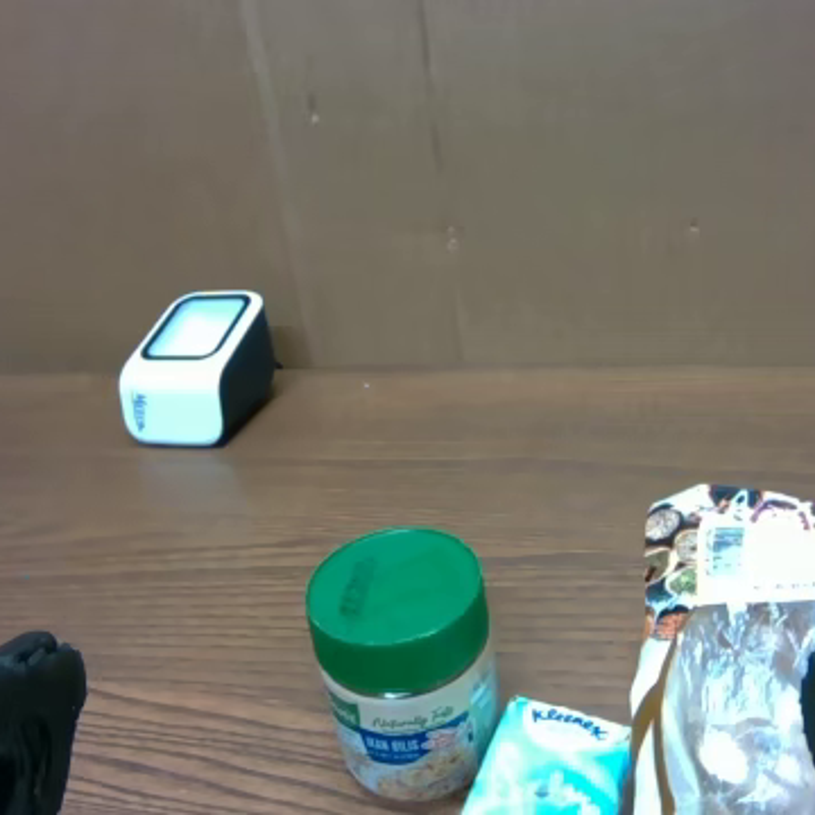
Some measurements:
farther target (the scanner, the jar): scanner
